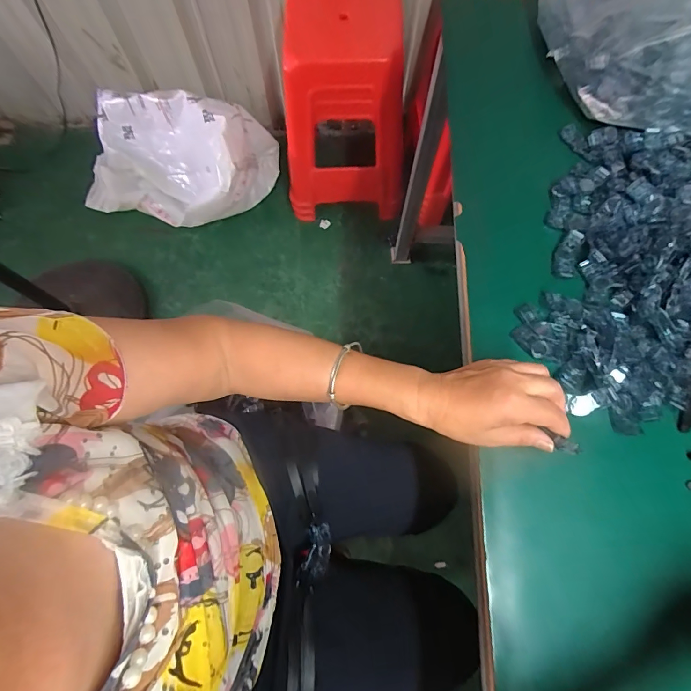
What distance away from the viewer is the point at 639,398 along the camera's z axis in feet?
1.180

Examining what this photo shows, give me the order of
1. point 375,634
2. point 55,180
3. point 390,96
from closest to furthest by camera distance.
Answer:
1. point 375,634
2. point 390,96
3. point 55,180

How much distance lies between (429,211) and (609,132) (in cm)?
71.2

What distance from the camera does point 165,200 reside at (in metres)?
1.325

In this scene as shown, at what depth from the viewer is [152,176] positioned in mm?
1333

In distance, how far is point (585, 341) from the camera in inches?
14.92

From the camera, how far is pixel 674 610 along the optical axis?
325 millimetres

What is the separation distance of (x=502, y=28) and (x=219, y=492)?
32.50 inches

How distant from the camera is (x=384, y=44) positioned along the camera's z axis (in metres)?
0.810

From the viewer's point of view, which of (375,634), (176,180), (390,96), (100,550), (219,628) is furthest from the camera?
(176,180)

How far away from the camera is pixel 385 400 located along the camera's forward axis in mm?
333

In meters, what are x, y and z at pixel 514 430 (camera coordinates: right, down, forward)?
(0.140, 0.071, 0.312)

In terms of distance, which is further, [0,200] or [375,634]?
[0,200]

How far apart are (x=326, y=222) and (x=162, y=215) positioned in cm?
58.2

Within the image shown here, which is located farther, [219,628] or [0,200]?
[0,200]

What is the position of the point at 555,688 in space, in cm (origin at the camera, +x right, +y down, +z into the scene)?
(17.2, 28.0, 30.7)

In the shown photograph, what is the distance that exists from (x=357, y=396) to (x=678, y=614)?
33.5 centimetres

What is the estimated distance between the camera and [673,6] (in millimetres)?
397

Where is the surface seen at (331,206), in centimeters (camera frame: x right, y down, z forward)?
(-4.6, -45.8, 123.8)

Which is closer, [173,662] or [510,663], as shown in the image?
[173,662]

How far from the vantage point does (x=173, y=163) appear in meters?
1.281

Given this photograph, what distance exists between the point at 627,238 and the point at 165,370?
0.464 m

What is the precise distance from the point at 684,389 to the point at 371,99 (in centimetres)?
86.8
